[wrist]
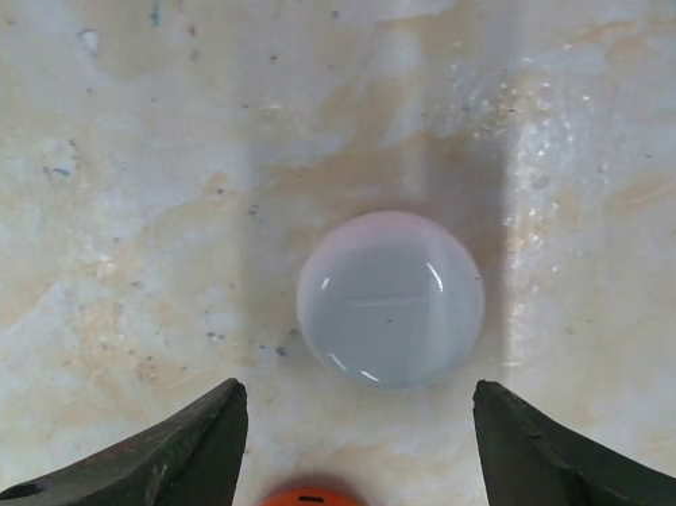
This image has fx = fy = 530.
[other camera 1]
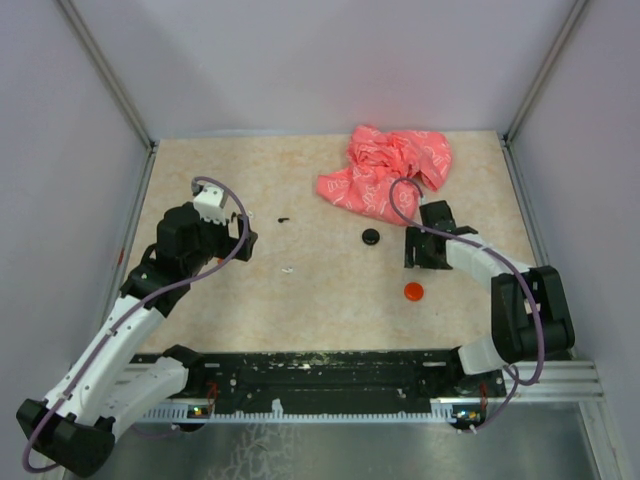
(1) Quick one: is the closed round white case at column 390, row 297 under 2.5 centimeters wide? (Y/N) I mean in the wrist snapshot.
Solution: N
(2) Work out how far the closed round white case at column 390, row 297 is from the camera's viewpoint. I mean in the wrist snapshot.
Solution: 13.1 centimeters
